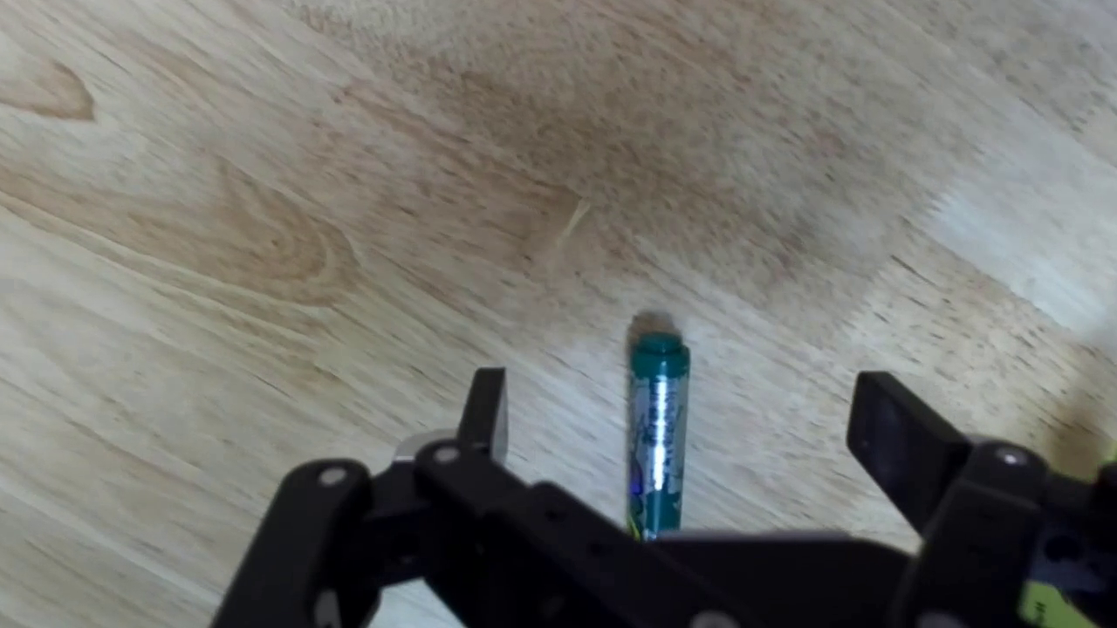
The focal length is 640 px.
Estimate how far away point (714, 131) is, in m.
0.208
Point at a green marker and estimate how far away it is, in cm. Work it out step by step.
Location: (659, 436)
Endpoints: (627, 434), (686, 437)
Span in the image = √((686 − 627)² + (437 − 434)²) = 59 px
Real span ≈ 2.0 cm
Distance from the camera = focal length × real span ÷ span in the image = 640 × 2.0 ÷ 59 = 21.7 cm
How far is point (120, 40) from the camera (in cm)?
20.1
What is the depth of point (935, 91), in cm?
20.7
